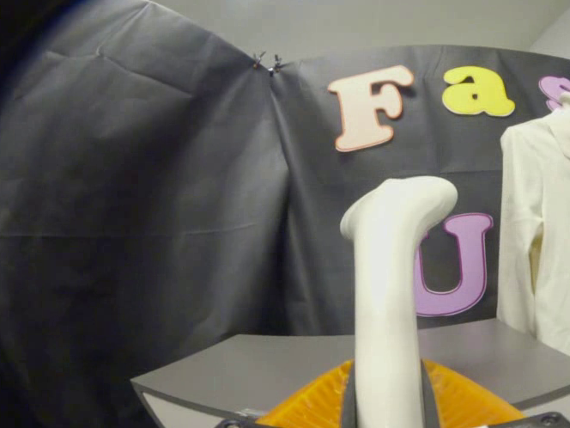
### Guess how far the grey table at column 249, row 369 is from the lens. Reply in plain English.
32.7 centimetres or so.

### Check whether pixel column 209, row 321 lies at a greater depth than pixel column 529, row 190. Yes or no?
Yes

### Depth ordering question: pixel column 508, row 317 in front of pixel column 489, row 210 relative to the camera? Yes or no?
Yes

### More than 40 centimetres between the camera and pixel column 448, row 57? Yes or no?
Yes

